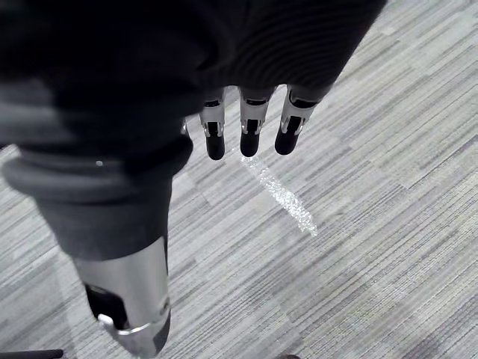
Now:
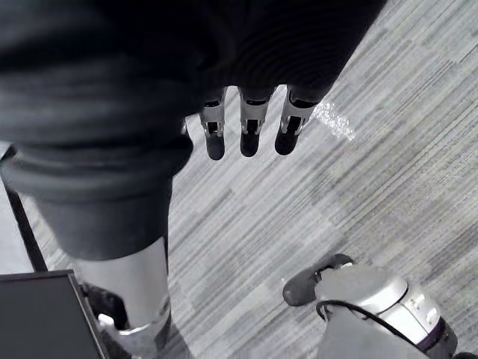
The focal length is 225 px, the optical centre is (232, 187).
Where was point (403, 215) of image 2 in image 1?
[356, 323]
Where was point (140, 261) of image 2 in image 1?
on the gripper
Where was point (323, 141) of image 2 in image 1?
[288, 232]
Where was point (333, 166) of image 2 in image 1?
[296, 258]
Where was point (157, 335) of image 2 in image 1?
on the gripper
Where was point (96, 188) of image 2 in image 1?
on the gripper
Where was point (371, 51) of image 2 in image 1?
[337, 162]
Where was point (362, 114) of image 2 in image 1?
[326, 215]
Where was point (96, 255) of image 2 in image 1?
on the gripper
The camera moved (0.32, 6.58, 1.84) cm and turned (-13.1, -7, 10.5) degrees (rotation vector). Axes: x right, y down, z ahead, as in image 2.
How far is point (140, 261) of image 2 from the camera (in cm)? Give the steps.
Same point in image 1: it moves with the camera, so can't triangulate
Estimated depth: about 6.8 cm
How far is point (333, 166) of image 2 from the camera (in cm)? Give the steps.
Same point in image 1: (296, 258)
Lens distortion: small
With the camera's turn undone = (296, 258) rotated by (13.1, 7, -10.5) degrees = (331, 191)
Shift in y = 191 - 166 = 25 px
Pixels from centre = 191 - 187 = 4 px
Depth = (focal length * move down - pixels from centre * move ahead) / shift = (225 * 6.58 - 4 * 1.84) / 25 = (1480.5 - 7.36) / 25 = 1473.14 / 25 = 58.9 cm
